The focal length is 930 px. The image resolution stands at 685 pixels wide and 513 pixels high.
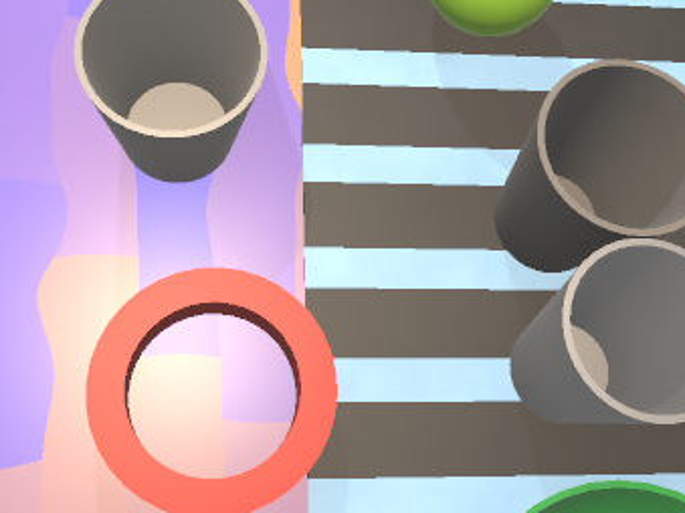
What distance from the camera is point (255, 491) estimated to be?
1.296 ft

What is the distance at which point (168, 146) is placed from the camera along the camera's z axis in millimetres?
386

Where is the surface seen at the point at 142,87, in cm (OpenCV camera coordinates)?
(-9.9, -8.3, 45.6)

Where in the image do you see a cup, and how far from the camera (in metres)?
(607, 164), 0.452 metres

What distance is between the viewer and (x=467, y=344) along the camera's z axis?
451 mm

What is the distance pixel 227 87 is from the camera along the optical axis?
448 mm

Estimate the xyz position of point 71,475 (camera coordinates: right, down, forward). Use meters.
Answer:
(-0.119, 0.096, 0.411)

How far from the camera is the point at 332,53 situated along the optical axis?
0.484 meters

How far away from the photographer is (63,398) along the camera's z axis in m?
0.419

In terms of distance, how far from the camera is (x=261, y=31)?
39.1cm

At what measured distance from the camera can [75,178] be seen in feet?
1.471
